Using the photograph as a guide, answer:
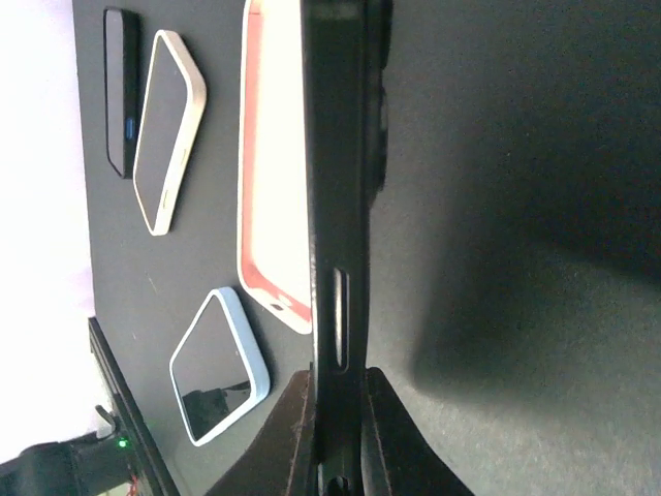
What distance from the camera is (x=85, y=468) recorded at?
51.3 cm

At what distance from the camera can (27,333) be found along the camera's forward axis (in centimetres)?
71.9

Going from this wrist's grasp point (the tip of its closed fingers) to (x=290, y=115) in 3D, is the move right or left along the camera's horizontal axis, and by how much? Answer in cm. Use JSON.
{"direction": "left", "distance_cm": 1.9}

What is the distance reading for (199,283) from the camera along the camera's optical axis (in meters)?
0.306

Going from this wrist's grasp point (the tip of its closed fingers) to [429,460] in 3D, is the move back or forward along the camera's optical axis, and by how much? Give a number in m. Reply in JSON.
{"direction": "back", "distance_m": 0.039}

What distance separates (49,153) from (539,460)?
728mm

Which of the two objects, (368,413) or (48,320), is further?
(48,320)

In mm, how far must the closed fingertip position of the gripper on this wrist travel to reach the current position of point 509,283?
61

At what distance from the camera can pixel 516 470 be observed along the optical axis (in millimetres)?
125

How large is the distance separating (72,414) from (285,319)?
88.6 cm

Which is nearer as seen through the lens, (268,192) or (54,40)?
(268,192)

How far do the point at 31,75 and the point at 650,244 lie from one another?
72.9 centimetres

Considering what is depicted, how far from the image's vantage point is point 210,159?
10.42 inches

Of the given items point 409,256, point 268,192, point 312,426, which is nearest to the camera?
point 312,426

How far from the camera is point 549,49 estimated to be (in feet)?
0.338

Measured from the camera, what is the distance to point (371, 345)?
16.9 cm

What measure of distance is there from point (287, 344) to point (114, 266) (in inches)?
16.30

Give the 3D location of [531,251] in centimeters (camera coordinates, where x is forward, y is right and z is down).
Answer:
(11.3, 5.8, 0.1)

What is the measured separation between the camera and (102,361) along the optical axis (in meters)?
0.699

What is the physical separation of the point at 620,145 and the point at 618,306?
1.53 inches

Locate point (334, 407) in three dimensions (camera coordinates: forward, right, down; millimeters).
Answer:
(69, 1, 27)

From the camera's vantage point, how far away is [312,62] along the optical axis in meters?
0.053

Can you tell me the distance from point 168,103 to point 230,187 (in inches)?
3.43

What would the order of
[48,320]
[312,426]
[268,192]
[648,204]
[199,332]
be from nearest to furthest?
[312,426] → [648,204] → [268,192] → [199,332] → [48,320]

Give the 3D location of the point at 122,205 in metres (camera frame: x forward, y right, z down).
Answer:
(0.460, -0.233, -0.050)

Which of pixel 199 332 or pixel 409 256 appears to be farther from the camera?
pixel 199 332

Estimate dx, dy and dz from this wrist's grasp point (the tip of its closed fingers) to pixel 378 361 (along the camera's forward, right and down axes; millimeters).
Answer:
(71, 19, 13)
